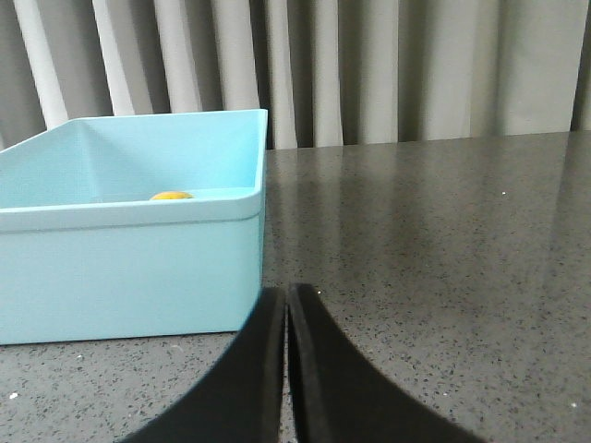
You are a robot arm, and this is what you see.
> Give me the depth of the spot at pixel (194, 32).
711 millimetres
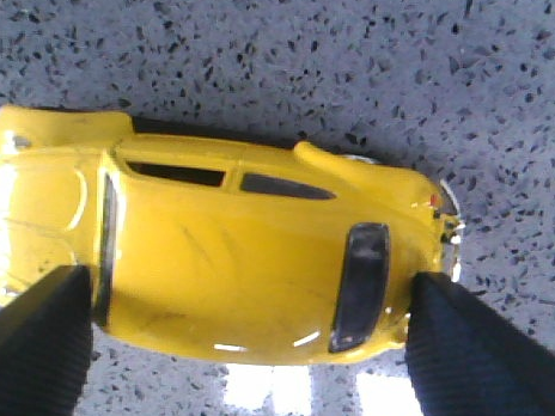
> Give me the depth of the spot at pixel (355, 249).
115 millimetres
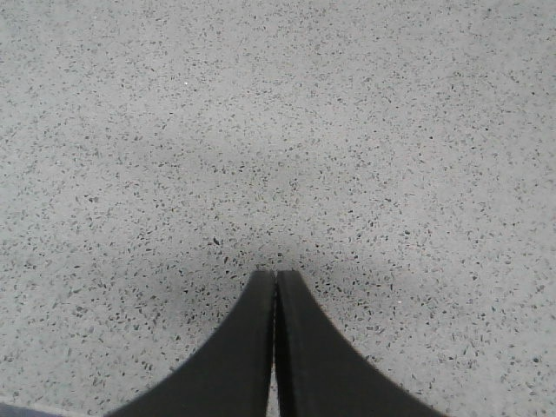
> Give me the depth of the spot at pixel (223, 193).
278 millimetres
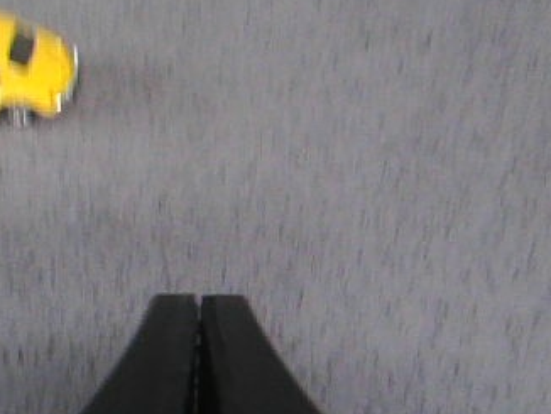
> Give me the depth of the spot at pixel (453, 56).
427 millimetres
